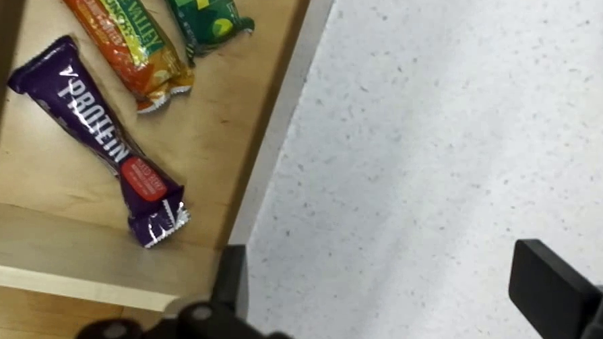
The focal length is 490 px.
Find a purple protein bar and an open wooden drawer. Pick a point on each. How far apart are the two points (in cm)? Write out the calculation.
Purple protein bar: at (87, 114), depth ≈ 32.1 cm
Open wooden drawer: at (34, 265), depth ≈ 28.9 cm
Offset in the image plane ≈ 9.7 cm
Depth offset = 32.1 − 28.9 = 3.2 cm
Straight-line distance = √(offset in the image plane² + depth offset²) = √(9.7² + 3.2²) = 10.2 cm
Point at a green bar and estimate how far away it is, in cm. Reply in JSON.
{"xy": [202, 9], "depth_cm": 31.7}
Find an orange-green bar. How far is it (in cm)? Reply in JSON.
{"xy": [121, 37], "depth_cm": 31.2}
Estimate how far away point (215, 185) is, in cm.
38.7
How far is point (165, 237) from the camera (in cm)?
39.2
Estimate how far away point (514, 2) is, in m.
0.23
